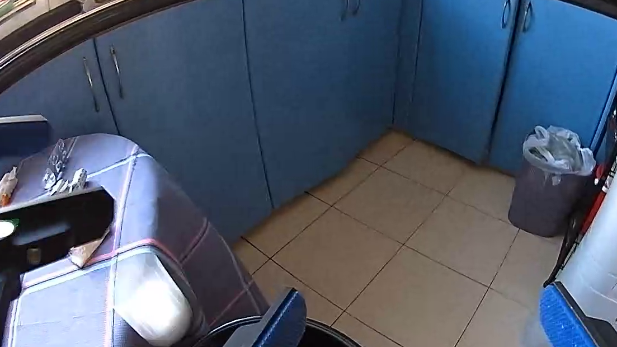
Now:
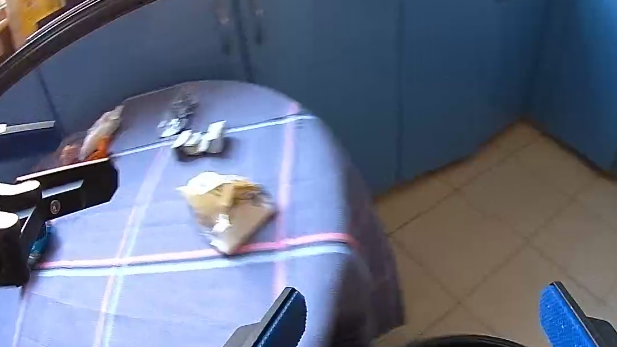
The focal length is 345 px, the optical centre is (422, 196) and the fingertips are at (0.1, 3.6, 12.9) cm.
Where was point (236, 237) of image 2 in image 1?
[87, 252]
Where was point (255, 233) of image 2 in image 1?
[98, 247]
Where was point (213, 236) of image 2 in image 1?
[73, 255]
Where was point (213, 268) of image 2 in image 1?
[71, 279]
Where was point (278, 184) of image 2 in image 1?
[117, 210]
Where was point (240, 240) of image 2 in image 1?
[89, 254]
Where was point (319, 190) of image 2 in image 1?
[141, 209]
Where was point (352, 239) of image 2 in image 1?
[157, 241]
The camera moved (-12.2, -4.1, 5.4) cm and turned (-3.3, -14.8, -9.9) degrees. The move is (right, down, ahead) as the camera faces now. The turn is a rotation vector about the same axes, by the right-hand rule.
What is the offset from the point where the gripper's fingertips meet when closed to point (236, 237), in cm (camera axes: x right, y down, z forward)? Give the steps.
In image 1: (87, 252)
Lens distortion: too large to triangulate
Depth by eye ≈ 22.6 cm
Right of the camera ≈ -13.7 cm
Down from the camera ≈ 3.0 cm
Offset = (right, down, depth) - fingertips = (-13.7, 3.0, 22.6) - (0.1, 3.6, 12.9) = (-13.8, -0.6, 9.7) cm
Would closing now pinch that exact spot? no
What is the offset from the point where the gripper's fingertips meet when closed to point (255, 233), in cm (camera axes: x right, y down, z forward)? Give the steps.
In image 1: (98, 247)
Lens distortion: noticeable, but triangulation still works here
With the camera's turn undone = (98, 247) rotated by (3.3, 14.8, 9.9) degrees = (234, 180)
Disparity in y = 180 - 233 = -53 px
Pixels from centre = 180 - 196 = -16 px
Depth = (focal length * move down - pixels from centre * move ahead) / disparity = (345 * (-4.1) - (-16) * 5.4) / (-53) = (-1414.5 - (-86.4)) / (-53) = -1328.1 / (-53) = 25.1 cm
Right of the camera ≈ -13.3 cm
Down from the camera ≈ 2.9 cm
Offset = (right, down, depth) - fingertips = (-13.3, 2.9, 25.1) - (0.1, 3.6, 12.9) = (-13.4, -0.7, 12.2) cm
Would closing now pinch that exact spot? no
